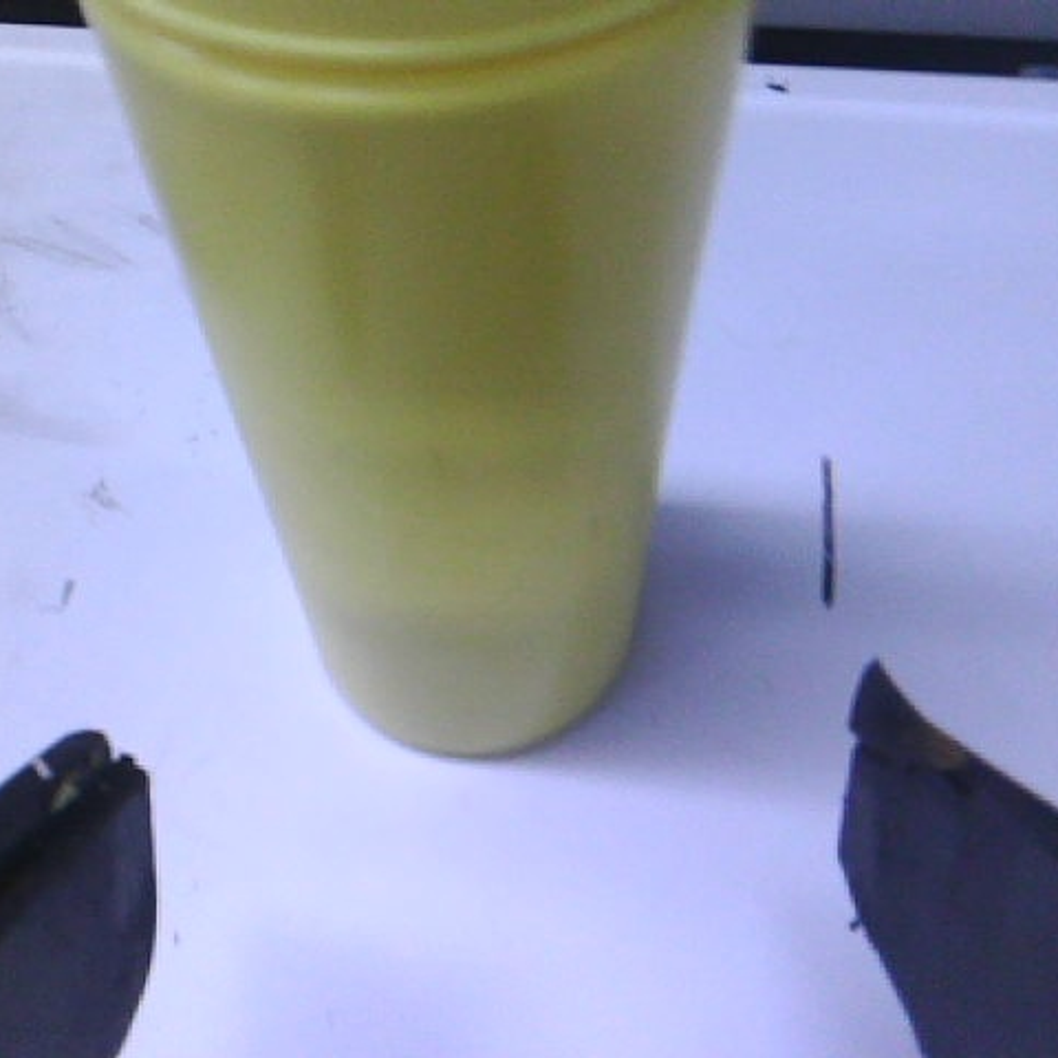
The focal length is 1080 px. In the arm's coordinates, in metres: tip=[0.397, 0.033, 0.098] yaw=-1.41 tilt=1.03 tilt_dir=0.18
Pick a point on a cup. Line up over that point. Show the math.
Cup: at (437, 203)
Spot straight below the gripper: (516, 997)
Error right in the image ≈ -0.002 m
Error up in the image ≈ 0.030 m
Image right, in the arm's axes = (cos(yaw), sin(yaw)) = (cos(-1.41), sin(-1.41)) = (0.160, -0.987)
Image up, in the arm's axes = (-sin(yaw), cos(yaw)) = (0.987, 0.160)
Move = error right × image right + error up × image up = -0.002 × (0.160, -0.987) + 0.030 × (0.987, 0.160) = (0.029, 0.007) m
New position = tip + move = (0.397, 0.033) + (0.029, 0.007) = (0.426, 0.040) m
Distance to move = √(0.029² + 0.007²) = 0.030 m
Lined up before moving (within 0.02 m)? 0.030 ≥ 0.02, so no
